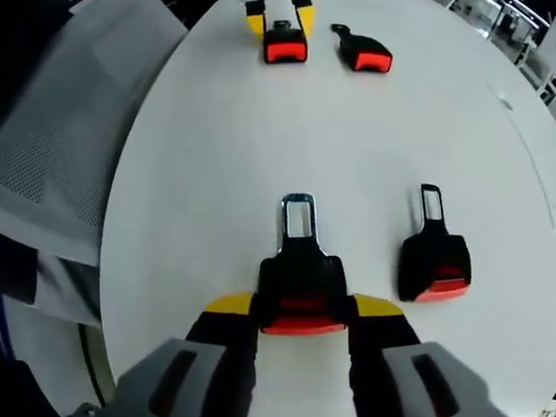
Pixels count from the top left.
Seen from the camera, the surface at column 223, row 215 lies at a depth of 0.15 metres.
The estimated depth of the surface at column 129, row 106 from the camera is 0.22 metres.
Relative to the camera, the surface at column 224, row 216 sits at a depth of 0.15 metres.
